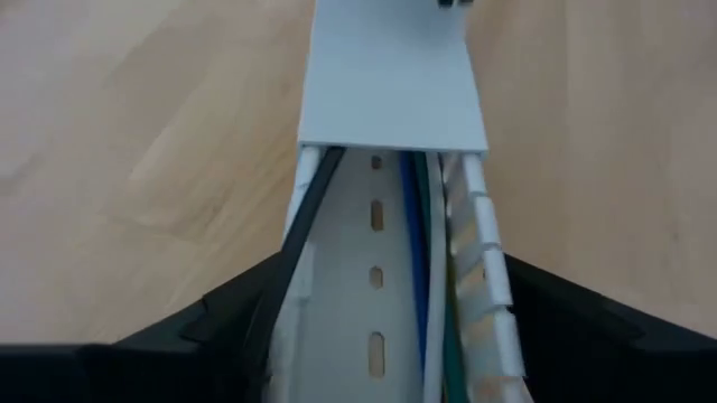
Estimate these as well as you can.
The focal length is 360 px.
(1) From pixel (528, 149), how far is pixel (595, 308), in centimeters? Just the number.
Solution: 10.3
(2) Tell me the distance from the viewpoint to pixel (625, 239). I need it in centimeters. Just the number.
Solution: 13.9
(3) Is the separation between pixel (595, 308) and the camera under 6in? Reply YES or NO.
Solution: YES
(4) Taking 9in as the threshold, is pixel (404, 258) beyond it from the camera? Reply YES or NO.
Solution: NO
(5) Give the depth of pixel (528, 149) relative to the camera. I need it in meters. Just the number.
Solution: 0.159
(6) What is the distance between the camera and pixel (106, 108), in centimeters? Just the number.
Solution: 16.1
